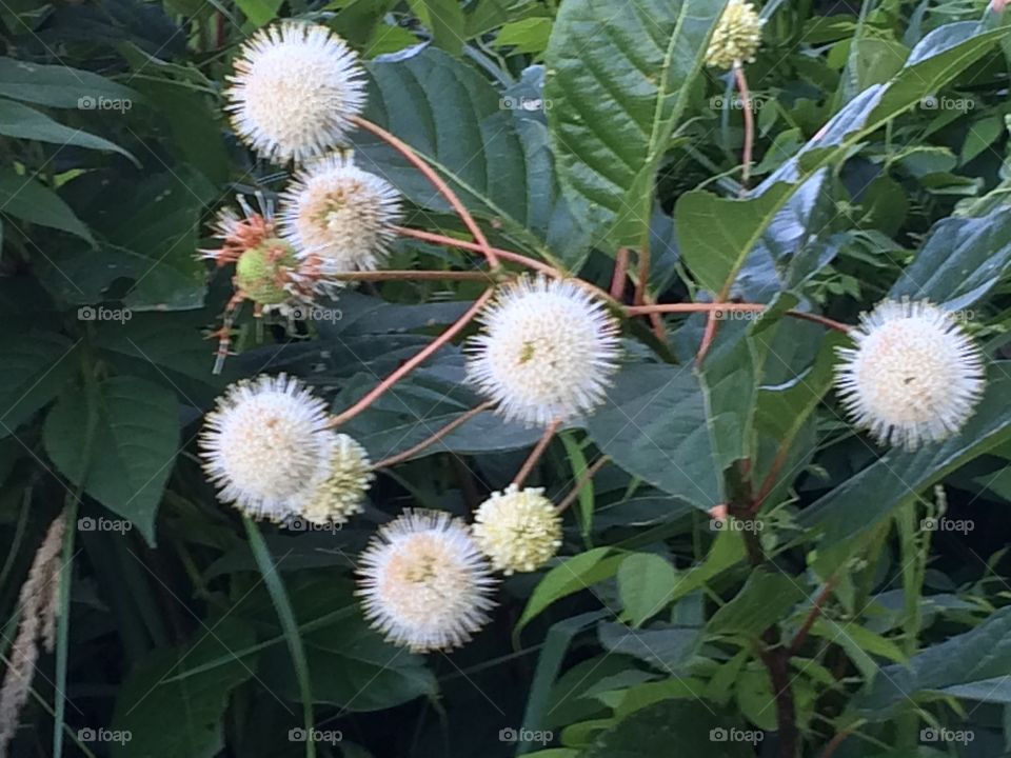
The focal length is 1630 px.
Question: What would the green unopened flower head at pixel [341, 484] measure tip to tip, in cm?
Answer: 1.9 cm.

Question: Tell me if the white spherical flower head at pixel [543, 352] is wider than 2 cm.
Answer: Yes.

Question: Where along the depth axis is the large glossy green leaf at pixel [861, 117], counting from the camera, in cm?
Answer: I'd say 32.3 cm.

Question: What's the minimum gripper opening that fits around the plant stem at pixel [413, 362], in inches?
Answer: Best guess: 0.1 in.

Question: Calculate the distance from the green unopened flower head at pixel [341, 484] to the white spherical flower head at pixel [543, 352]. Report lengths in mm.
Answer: About 61 mm apart.

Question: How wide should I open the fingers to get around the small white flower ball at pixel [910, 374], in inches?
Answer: I'd put it at 1.2 in.

